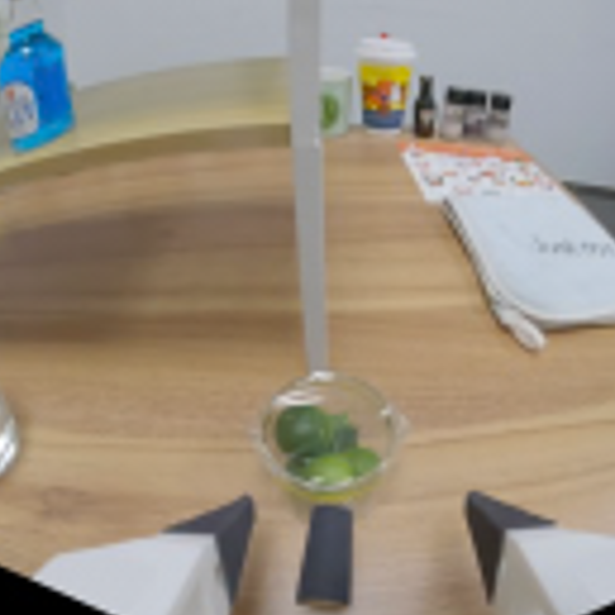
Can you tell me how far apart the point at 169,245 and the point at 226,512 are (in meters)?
0.31

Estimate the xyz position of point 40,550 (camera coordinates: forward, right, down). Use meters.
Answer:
(0.167, -0.157, 0.137)

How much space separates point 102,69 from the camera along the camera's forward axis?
162.7 centimetres

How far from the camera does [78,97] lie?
264mm

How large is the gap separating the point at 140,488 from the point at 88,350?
0.411ft

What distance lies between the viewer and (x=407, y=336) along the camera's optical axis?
283 millimetres

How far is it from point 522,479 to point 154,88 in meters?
0.33

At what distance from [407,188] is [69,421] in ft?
1.33

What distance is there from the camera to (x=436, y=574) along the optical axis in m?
0.16

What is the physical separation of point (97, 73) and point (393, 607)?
2.26m

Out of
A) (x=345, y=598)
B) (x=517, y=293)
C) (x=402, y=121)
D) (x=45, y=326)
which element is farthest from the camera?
(x=402, y=121)

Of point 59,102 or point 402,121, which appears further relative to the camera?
point 402,121

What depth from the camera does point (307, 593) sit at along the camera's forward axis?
0.13 meters

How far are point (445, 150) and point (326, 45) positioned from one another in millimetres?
1457

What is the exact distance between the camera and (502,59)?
1620 mm

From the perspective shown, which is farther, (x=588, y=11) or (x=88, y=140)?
(x=588, y=11)

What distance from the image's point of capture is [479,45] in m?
1.58

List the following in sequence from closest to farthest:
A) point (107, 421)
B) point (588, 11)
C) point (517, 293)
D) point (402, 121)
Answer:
1. point (107, 421)
2. point (517, 293)
3. point (402, 121)
4. point (588, 11)

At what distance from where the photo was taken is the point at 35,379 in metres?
0.26

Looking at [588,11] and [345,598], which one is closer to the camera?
[345,598]

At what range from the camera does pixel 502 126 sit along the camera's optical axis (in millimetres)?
556

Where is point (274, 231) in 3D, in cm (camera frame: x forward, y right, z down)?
(38.9, -3.2, -7.2)

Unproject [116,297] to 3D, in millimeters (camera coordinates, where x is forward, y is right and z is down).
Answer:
(326, -161, -8)
